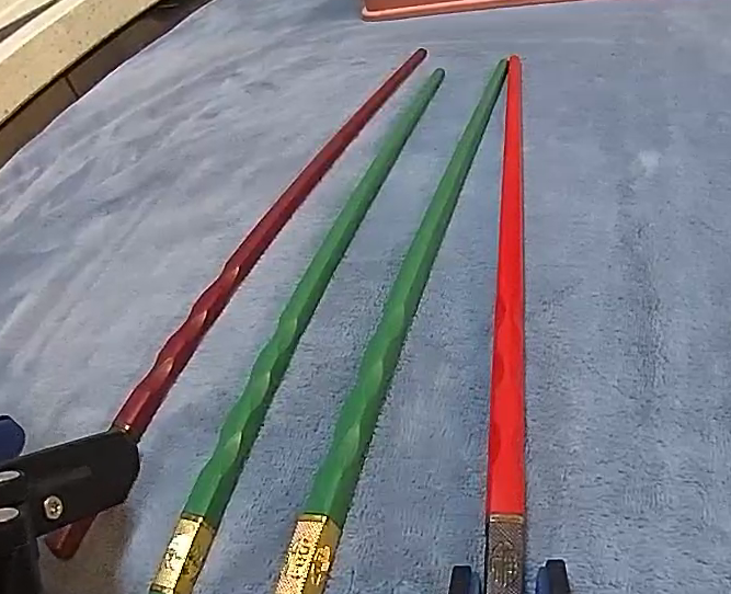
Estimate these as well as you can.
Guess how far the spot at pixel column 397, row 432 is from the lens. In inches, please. The spot at pixel column 397, row 432 sits about 5.9 in away.
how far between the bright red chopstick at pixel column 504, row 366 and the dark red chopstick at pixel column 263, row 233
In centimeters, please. 10.3 cm or so.
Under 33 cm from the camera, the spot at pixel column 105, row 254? Yes
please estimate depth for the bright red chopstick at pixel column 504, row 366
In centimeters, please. The camera is 15.1 cm from the bright red chopstick at pixel column 504, row 366.
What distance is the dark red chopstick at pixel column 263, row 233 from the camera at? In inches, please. It's about 8.7 in away.
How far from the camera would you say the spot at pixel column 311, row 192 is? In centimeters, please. The spot at pixel column 311, row 192 sits about 23.6 cm away.
